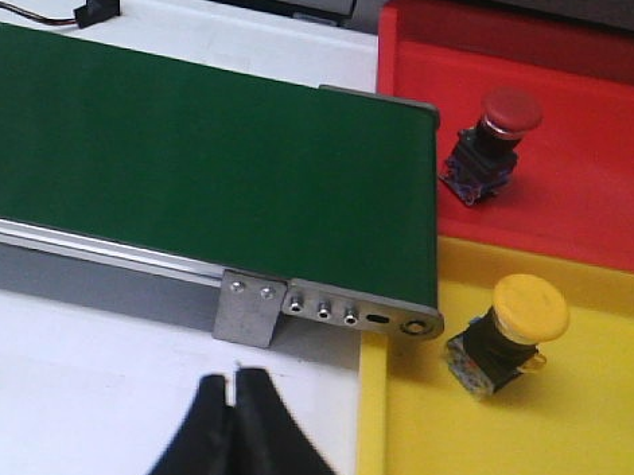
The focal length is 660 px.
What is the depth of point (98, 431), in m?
0.349
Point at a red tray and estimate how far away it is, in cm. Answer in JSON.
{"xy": [580, 198], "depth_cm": 48.1}
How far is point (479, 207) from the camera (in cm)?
46.5
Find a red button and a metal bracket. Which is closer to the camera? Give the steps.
Red button: at (512, 109), depth ~ 41.4 cm
Metal bracket: at (252, 299), depth ~ 34.6 cm
Comparison: 34.6 < 41.4
Closer: metal bracket
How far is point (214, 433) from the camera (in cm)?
9.0
